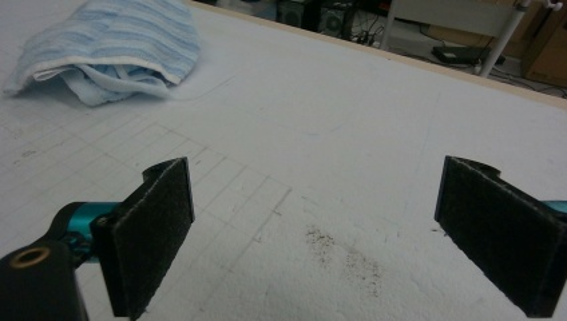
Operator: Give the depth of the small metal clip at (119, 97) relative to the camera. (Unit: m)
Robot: I don't see the small metal clip anywhere in the frame.
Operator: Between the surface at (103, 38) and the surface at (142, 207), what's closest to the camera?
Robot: The surface at (142, 207)
